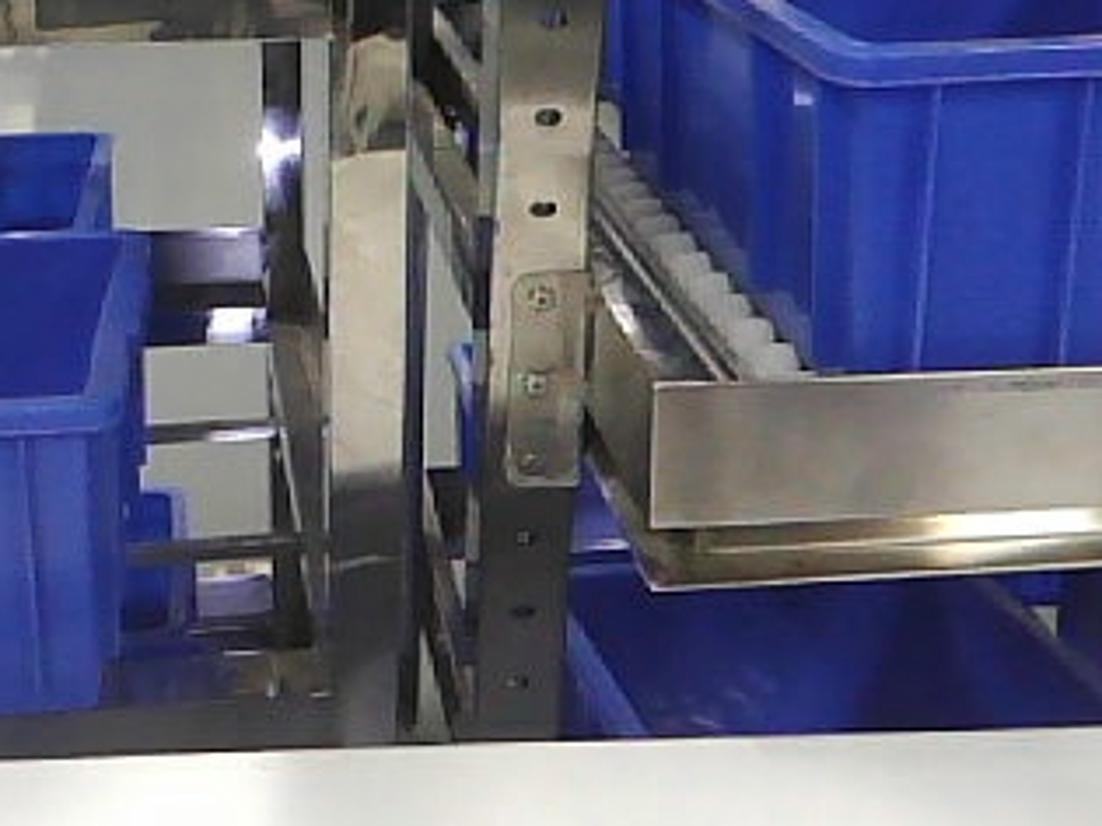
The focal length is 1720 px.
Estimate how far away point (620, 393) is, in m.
0.89
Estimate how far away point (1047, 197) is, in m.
0.76
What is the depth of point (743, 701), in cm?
140.4
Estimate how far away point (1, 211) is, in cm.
158.5
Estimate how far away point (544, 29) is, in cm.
81.2
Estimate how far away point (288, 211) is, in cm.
167.8
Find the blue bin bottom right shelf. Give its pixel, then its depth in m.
(967, 649), 1.359 m
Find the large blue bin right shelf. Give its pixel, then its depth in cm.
(911, 131), 73.8 cm
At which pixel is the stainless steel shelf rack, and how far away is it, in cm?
(495, 439), 90.2 cm
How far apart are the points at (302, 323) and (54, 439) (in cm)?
76.1
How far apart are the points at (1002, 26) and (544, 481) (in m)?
0.53
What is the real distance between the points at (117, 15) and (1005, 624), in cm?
89.5
